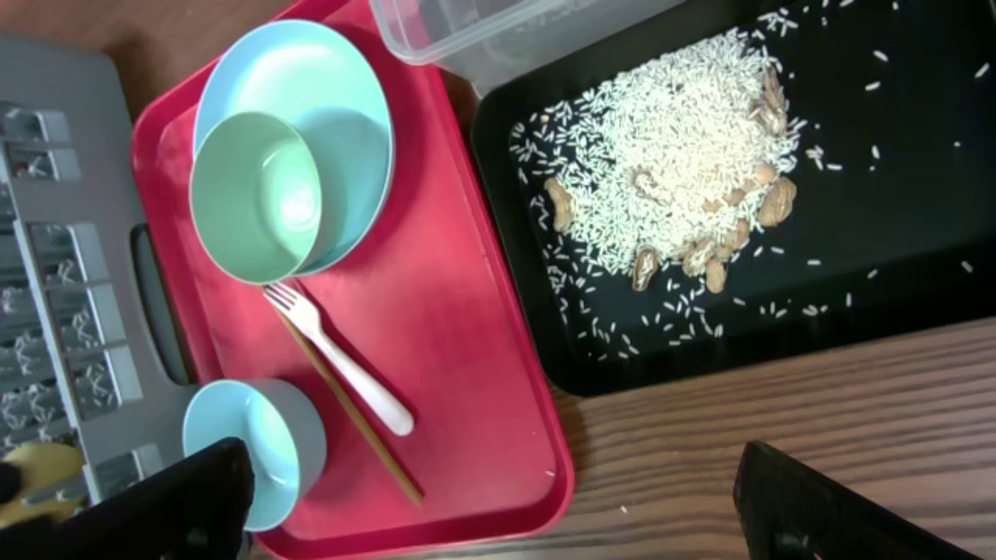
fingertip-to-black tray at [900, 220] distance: 27.6 centimetres
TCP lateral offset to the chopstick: Left: 11.8 centimetres
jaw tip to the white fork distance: 34.5 centimetres
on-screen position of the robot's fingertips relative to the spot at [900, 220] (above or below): Below
